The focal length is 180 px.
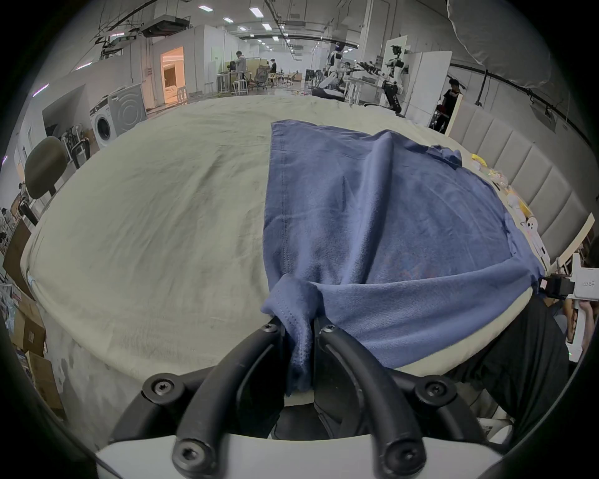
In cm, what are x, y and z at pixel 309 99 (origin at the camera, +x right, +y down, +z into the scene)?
(4.4, -64.4, 64.9)

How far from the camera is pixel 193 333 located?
92 millimetres

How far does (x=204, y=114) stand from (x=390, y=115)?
92.8 centimetres

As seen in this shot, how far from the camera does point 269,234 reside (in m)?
0.146

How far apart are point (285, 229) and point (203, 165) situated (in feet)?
0.545

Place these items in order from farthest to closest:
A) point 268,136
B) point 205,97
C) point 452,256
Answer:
1. point 205,97
2. point 268,136
3. point 452,256

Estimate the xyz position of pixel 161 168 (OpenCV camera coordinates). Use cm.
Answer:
(-21.5, -11.1, 20.7)

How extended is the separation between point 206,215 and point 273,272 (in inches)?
3.50

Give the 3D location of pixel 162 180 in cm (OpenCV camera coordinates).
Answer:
(-19.0, -8.3, 18.9)

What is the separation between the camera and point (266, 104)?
0.508 metres

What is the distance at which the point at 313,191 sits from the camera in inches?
7.23

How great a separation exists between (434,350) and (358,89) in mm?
5375

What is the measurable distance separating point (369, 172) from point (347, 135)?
0.533 ft

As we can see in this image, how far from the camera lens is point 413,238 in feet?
0.524

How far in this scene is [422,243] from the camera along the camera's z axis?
0.514 ft

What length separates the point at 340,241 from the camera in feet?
0.484

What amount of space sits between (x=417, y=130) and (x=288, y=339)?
39.00 inches

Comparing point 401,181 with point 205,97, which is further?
point 205,97

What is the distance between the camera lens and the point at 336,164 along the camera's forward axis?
22.6 cm

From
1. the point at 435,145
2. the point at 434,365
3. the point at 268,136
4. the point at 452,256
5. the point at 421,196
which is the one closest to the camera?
the point at 434,365

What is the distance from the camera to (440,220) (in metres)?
0.184

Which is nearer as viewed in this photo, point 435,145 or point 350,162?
point 350,162

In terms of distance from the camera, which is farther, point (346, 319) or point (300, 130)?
point (300, 130)
